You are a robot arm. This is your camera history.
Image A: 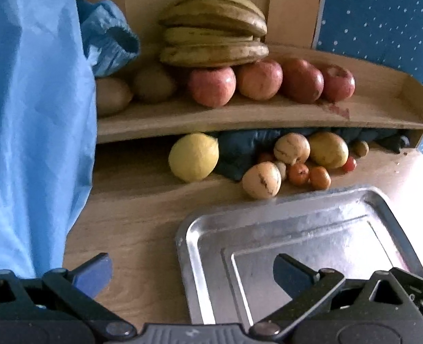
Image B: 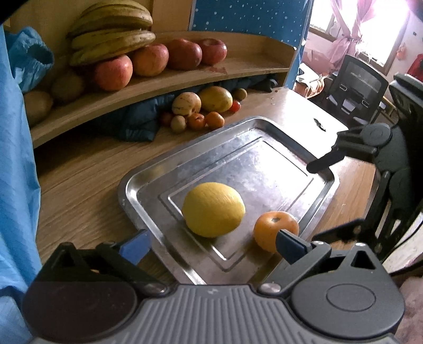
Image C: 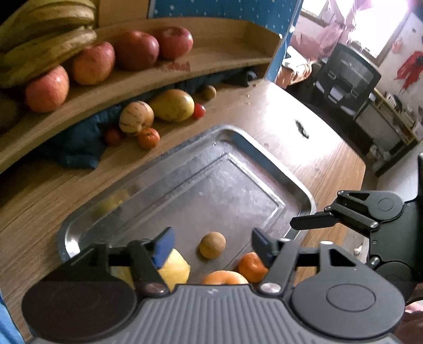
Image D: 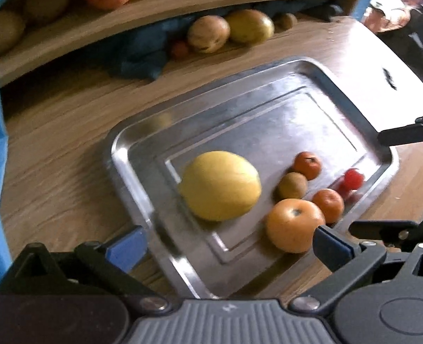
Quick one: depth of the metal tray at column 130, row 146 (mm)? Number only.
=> 242
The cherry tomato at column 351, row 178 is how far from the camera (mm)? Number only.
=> 246
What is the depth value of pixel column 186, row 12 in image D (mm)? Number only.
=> 264
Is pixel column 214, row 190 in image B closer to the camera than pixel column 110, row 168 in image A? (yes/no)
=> Yes.
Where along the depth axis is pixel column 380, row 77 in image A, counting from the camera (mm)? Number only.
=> 414
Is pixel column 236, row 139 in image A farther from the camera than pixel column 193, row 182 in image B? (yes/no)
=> Yes.
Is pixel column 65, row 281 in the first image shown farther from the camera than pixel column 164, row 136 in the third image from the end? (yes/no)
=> No.
